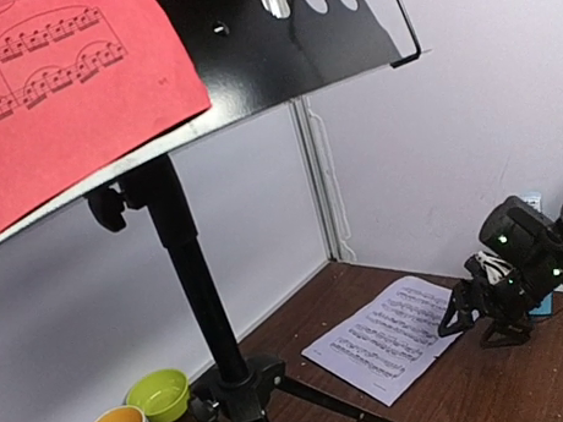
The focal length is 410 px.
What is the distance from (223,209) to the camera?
0.789 m

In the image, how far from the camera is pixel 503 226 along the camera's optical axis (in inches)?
16.89

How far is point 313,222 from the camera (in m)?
0.993

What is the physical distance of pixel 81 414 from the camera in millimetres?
553

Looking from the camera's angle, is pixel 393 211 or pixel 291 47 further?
pixel 393 211

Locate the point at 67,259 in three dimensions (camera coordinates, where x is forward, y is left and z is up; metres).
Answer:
(0.558, 0.320, -0.068)

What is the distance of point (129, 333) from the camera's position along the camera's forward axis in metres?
0.632

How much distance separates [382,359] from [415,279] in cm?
24.5

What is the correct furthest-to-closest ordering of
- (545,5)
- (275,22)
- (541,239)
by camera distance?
(545,5) > (541,239) > (275,22)

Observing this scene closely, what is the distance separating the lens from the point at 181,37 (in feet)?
0.570

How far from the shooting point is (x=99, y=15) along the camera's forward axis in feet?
0.480

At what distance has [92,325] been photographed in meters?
0.582

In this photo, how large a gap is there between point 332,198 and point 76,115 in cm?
88.3

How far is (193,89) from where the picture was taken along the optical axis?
0.165m

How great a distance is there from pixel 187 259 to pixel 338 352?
513 millimetres

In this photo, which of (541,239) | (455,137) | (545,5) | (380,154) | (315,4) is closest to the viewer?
(315,4)

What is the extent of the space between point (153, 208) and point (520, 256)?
0.411 meters

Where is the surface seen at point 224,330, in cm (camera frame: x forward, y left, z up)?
(24.8, 3.6, -7.5)

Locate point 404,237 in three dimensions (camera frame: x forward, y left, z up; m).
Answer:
(0.909, -0.279, -0.058)

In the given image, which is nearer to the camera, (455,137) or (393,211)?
(455,137)

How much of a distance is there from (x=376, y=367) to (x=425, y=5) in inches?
25.31

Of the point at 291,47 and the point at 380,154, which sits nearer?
the point at 291,47

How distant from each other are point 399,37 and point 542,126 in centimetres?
31.4
